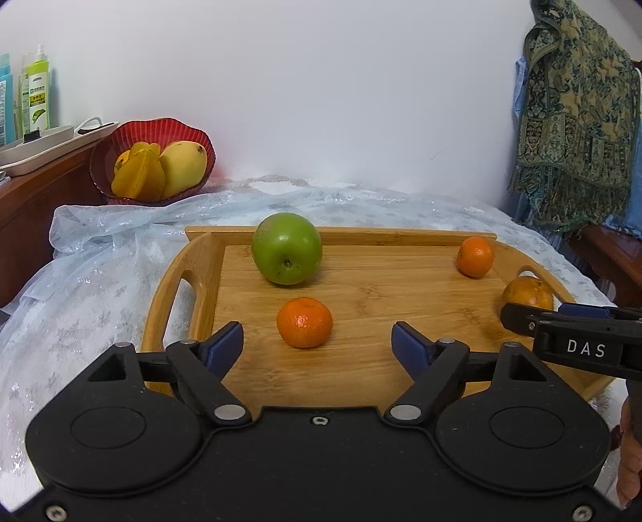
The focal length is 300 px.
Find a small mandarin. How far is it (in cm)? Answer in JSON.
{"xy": [304, 322], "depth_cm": 18.4}
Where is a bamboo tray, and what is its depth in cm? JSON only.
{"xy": [380, 370], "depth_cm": 18.8}
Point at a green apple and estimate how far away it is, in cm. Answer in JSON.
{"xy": [287, 248], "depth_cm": 22.7}
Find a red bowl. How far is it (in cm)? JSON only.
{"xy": [148, 130], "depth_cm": 45.7}
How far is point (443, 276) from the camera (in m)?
0.29
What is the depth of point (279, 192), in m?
0.49
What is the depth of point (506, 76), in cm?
52.6
